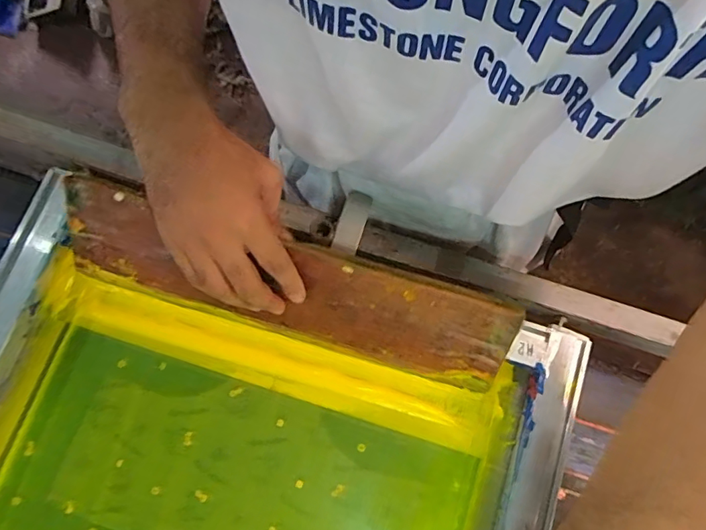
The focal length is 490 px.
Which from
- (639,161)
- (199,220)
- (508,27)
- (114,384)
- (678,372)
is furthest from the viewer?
(114,384)

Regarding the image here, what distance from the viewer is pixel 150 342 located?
1.549 feet

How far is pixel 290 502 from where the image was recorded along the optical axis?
17.05 inches

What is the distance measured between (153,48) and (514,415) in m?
0.418

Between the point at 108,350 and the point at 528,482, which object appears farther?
the point at 108,350

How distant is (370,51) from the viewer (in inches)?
10.85

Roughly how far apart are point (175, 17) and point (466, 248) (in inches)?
13.96

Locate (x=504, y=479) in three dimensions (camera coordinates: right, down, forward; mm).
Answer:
(137, 193, 433)

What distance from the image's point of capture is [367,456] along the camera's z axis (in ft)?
1.451

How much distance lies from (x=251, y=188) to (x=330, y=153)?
0.230 ft

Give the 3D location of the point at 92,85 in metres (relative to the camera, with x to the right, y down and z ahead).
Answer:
(-0.811, -0.561, 1.604)

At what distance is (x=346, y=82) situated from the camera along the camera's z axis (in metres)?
0.306

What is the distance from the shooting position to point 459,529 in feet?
1.398

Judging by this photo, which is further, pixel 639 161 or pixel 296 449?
pixel 296 449

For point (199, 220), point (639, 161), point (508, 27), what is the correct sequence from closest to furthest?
point (508, 27) < point (639, 161) < point (199, 220)

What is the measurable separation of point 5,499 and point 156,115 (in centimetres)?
35.5

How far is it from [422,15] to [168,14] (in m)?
0.202

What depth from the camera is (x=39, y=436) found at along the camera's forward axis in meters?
0.454

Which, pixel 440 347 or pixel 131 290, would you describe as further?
pixel 131 290

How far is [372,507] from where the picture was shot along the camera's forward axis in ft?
1.419

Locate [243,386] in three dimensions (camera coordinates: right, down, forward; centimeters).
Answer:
(-10.1, 11.3, 46.4)

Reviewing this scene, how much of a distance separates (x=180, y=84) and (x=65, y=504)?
36.3cm

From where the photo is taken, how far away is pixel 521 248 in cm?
52.6
